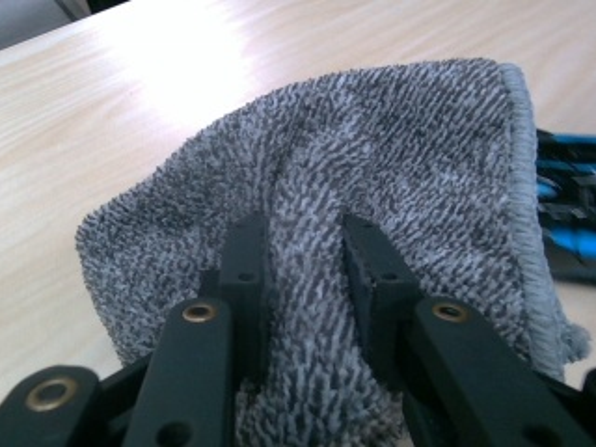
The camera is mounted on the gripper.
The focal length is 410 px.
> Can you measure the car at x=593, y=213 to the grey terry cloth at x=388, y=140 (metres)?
0.108 metres.
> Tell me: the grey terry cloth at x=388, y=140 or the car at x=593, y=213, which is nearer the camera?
The grey terry cloth.
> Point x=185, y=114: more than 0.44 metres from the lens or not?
No.
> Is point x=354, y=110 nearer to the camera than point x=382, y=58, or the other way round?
Point x=354, y=110.
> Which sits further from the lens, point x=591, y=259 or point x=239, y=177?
Point x=591, y=259.
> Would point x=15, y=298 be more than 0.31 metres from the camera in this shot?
No.
